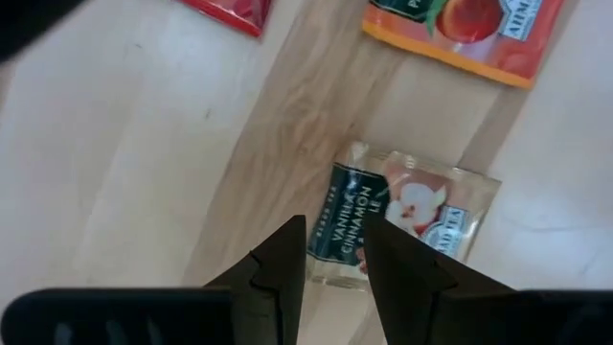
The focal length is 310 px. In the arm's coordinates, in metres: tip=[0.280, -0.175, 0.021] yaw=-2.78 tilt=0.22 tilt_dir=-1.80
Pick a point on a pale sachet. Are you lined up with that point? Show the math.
Pale sachet: pixel (412, 216)
Going straight down, the gripper lands at: (324, 208)
Offset right in the image ≈ 0.040 m
Offset up in the image ≈ -0.004 m
Image right, in the arm's axes = (cos(yaw), sin(yaw)) = (cos(-2.78), sin(-2.78)) = (-0.935, -0.354)
Image up, in the arm's axes = (-sin(yaw), cos(yaw)) = (0.354, -0.935)
Move = offset right × image right + offset up × image up = 0.040 × (-0.935, -0.354) + (-0.004) × (0.354, -0.935) = (-0.039, -0.010) m
Goal = tip + move = (0.280, -0.175) + (-0.039, -0.010) = (0.241, -0.185) m
Distance to move = √((-0.039)² + (-0.010)²) = 0.040 m
Lined up (within 0.02 m)? 0.040 ≥ 0.02, so no
